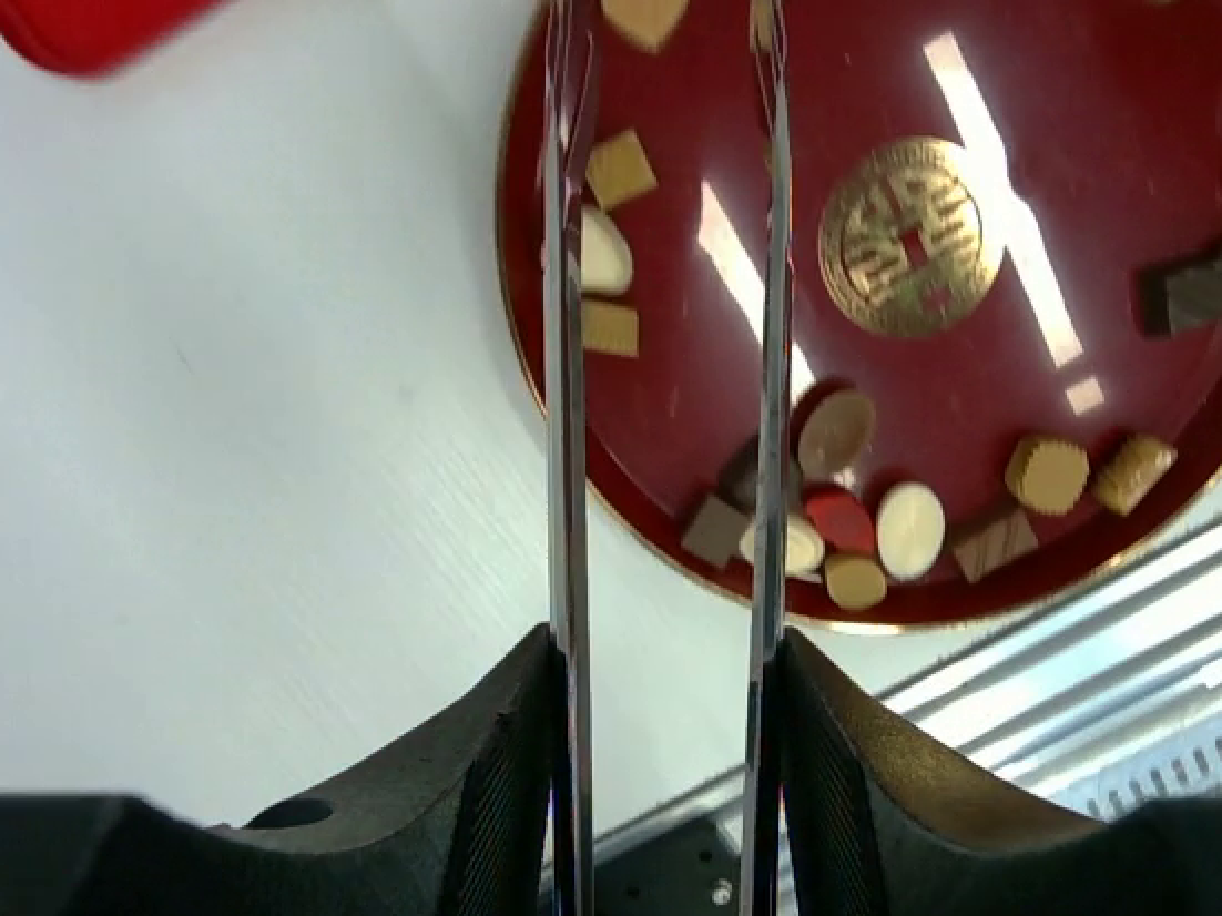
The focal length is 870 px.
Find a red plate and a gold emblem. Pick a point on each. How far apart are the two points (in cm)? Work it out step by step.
Red plate: at (1118, 112), depth: about 31.1 cm
Gold emblem: at (912, 260), depth: about 32.6 cm
Difference in the image plane: about 8.6 cm
Depth difference = 32.6 - 31.1 = 1.5 cm
Total distance = sqrt(difference in the image plane^2 + depth difference^2) = sqrt(8.6^2 + 1.5^2) = 8.7 cm
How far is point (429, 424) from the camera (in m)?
0.344
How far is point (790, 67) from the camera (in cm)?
30.2
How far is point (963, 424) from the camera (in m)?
0.349
